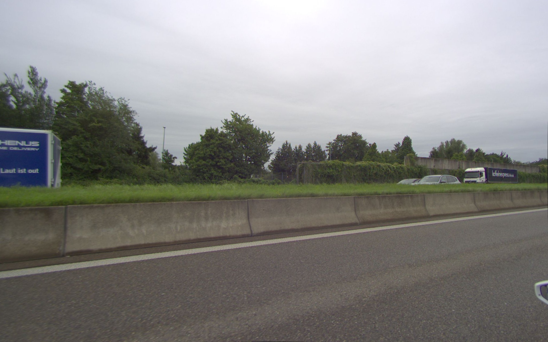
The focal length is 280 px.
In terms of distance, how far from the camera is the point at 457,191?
11586mm

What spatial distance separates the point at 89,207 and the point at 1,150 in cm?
927

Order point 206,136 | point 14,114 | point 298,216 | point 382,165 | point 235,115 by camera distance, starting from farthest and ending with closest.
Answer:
point 382,165
point 235,115
point 206,136
point 14,114
point 298,216

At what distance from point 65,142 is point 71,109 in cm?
2616

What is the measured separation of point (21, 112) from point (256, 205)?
34721mm

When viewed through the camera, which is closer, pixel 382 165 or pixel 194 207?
pixel 194 207

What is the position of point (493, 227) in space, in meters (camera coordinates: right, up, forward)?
(6.17, -1.49, 7.96)

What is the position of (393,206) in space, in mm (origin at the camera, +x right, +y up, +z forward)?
(3912, -1073, 9391)

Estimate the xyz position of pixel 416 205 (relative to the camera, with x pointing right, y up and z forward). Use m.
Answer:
(5.00, -1.11, 10.03)

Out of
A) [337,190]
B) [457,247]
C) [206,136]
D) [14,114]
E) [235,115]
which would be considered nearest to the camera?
[457,247]

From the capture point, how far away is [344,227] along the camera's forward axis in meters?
7.78

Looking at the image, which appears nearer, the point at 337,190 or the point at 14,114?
the point at 337,190

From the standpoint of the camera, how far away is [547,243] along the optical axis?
6250mm

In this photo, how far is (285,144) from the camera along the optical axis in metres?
62.4

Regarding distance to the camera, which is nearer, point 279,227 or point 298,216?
point 279,227

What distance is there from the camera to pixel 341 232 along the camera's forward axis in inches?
274

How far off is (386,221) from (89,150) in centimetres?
1224

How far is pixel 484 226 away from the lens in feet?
26.5

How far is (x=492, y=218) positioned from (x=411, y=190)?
272 cm

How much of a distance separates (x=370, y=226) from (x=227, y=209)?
3983 millimetres

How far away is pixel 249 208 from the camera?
674 cm

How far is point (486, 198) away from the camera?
12704 millimetres

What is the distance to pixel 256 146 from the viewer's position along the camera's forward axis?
4185 cm
